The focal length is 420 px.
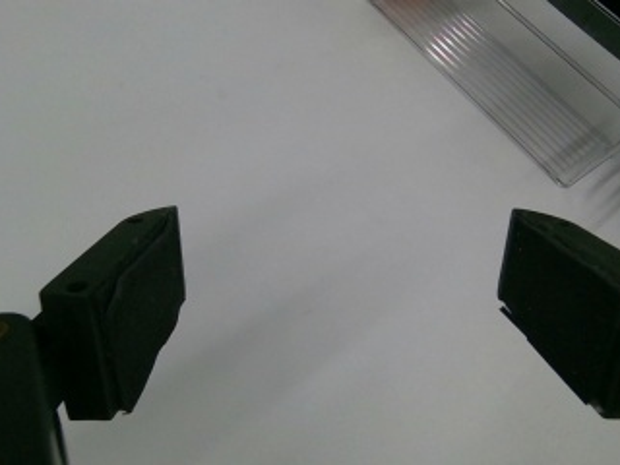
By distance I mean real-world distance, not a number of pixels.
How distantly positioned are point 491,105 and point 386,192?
0.149 m

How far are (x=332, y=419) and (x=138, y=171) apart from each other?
0.174m

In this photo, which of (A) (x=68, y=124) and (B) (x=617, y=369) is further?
(A) (x=68, y=124)

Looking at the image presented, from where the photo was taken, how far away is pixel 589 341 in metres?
0.074

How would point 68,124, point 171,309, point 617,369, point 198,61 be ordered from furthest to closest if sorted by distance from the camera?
point 198,61 > point 68,124 > point 171,309 > point 617,369

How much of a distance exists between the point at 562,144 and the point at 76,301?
0.392 metres

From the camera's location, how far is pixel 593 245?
81mm

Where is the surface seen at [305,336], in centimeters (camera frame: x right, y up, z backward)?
(-0.3, -5.5, -22.3)

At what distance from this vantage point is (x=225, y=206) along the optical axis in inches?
9.84

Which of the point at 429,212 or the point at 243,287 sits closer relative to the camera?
the point at 243,287

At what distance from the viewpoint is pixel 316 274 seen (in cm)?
24.2

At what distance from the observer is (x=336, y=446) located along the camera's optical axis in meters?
0.200

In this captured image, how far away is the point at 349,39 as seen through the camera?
355 millimetres

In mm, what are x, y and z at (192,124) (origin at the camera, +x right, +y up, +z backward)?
(-76, 70, -273)

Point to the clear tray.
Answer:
[574,92]

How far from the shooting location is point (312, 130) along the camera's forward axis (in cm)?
29.5

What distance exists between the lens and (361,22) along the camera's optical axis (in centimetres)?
37.1

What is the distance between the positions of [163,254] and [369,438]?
16.3cm
